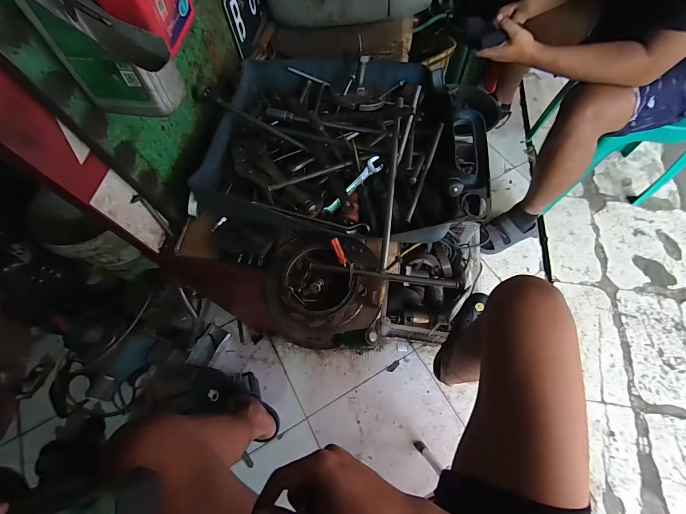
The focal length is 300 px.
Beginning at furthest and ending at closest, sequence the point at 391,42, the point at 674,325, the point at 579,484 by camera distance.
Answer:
the point at 674,325
the point at 391,42
the point at 579,484

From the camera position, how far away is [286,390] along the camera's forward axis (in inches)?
38.73

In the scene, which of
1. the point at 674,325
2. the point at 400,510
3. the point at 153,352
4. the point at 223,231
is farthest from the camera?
the point at 674,325

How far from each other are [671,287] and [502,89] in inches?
41.09

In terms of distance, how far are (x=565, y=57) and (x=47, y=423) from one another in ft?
6.203

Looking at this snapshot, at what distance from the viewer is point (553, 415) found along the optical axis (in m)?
0.382

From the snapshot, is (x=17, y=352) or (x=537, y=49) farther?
(x=17, y=352)

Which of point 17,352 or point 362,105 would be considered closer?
point 362,105

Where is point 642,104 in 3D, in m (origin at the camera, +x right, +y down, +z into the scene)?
(0.751, -0.382, 0.758)

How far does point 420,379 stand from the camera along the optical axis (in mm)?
980

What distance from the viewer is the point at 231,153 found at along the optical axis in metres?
0.551

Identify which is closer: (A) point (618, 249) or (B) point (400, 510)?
(B) point (400, 510)

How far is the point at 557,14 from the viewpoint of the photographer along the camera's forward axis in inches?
43.22

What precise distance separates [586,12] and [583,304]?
3.337ft

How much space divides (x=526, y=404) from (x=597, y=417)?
0.897m

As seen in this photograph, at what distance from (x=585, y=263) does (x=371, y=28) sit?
1.176 m

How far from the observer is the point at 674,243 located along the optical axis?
4.123 feet

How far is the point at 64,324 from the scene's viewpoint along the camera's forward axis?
88.7 centimetres

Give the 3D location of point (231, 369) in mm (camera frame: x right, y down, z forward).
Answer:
(-373, 376, 1004)

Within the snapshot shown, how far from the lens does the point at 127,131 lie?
394 mm

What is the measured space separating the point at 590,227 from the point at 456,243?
2.300 feet

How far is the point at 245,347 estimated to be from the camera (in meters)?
1.049

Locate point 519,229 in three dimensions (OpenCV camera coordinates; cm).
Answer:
(65.6, -10.0, 111.9)
